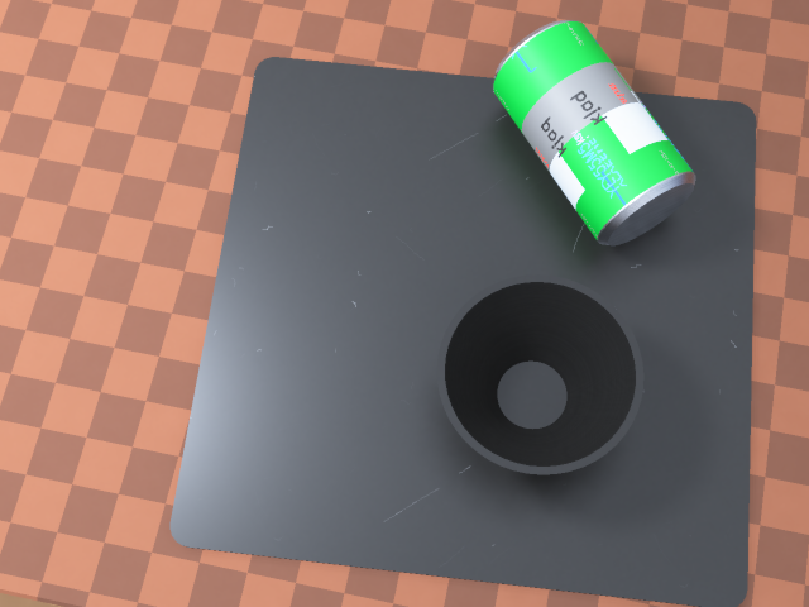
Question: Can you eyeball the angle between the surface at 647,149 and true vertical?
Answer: 76 degrees

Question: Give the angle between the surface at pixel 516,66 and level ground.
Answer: 45 degrees

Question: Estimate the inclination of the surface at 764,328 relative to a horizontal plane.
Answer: 0 degrees

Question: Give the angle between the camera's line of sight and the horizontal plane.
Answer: 71 degrees

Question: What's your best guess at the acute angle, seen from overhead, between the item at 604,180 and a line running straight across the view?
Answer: 60 degrees

